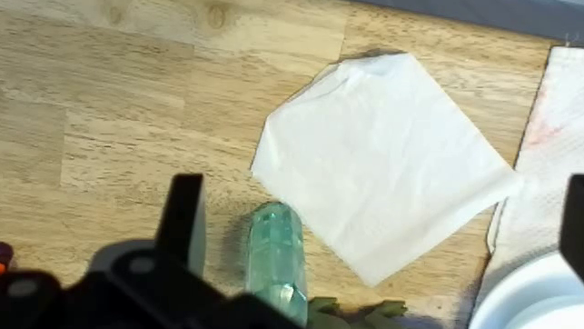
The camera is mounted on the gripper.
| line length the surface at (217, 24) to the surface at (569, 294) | 327mm. |
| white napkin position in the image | (375, 168) |
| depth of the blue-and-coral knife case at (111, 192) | No blue-and-coral knife case in this image. |
